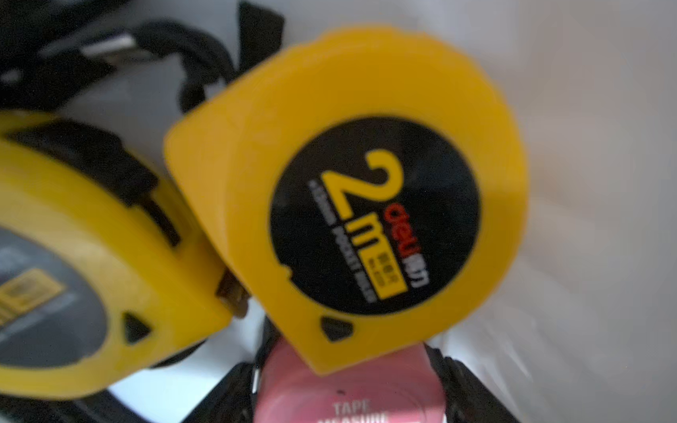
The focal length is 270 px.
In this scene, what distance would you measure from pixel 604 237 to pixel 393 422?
0.275ft

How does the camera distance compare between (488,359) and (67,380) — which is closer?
(67,380)

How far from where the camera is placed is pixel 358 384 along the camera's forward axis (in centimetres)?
6.9

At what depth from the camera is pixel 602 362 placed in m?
0.105

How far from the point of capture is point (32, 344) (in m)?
0.054

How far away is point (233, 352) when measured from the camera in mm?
91

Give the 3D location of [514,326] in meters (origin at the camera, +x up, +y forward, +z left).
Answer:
(-0.040, 0.094, -0.065)

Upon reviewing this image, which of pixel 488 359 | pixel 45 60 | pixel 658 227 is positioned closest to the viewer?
pixel 45 60

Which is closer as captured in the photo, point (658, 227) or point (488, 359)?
point (658, 227)

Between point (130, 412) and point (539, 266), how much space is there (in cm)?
15.3

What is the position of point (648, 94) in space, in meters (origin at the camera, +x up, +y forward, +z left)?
(0.027, 0.065, -0.077)

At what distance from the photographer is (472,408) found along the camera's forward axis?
68mm

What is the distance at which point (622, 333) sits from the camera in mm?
98

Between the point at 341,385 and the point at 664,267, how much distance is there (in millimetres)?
115

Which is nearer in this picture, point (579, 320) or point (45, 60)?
point (45, 60)

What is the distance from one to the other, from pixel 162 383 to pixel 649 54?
0.547ft

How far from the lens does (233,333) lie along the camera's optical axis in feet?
0.286

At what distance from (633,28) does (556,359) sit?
0.349 feet

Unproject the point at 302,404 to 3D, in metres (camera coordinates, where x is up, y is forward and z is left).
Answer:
(-0.048, 0.070, 0.010)

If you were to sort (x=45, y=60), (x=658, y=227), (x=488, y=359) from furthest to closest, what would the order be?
(x=488, y=359)
(x=658, y=227)
(x=45, y=60)

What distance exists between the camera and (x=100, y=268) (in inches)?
1.91

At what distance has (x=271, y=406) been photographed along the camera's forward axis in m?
0.070

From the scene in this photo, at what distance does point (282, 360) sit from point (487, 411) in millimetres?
55
